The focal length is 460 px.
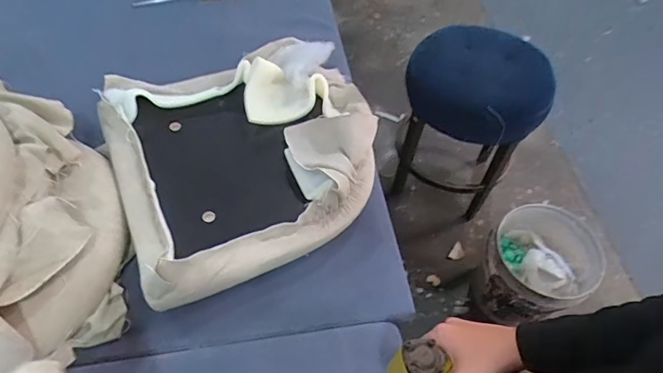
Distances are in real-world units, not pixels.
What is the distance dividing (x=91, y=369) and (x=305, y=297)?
340mm

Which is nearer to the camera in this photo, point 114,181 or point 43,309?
point 43,309

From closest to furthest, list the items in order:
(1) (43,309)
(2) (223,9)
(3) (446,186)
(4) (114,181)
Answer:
1. (1) (43,309)
2. (4) (114,181)
3. (2) (223,9)
4. (3) (446,186)

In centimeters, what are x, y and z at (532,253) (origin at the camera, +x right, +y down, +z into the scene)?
(60.8, 20.3, 138.6)

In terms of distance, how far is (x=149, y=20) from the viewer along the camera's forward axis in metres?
1.379

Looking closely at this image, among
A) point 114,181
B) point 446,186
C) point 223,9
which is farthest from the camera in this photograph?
point 446,186

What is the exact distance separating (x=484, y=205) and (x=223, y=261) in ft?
4.106

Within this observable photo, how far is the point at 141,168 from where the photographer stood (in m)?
0.824

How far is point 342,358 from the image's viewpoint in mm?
735

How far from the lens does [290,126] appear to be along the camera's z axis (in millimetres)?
865

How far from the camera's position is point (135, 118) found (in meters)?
0.876

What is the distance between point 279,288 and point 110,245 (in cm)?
28.0

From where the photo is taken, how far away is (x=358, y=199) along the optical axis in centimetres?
82.4

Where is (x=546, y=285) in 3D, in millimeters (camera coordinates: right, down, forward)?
(605, 279, 1290)

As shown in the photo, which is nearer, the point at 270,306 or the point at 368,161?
the point at 270,306

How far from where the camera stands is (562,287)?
4.177ft

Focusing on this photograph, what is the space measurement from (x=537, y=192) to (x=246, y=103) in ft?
4.330

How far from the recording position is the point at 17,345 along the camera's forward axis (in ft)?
2.037

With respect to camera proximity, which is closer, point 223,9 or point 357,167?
point 357,167

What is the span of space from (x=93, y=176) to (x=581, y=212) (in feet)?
5.554

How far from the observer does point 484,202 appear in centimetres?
170.3

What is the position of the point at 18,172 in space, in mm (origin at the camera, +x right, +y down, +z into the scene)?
(-461, -21, 676)

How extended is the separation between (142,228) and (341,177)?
34.3 cm
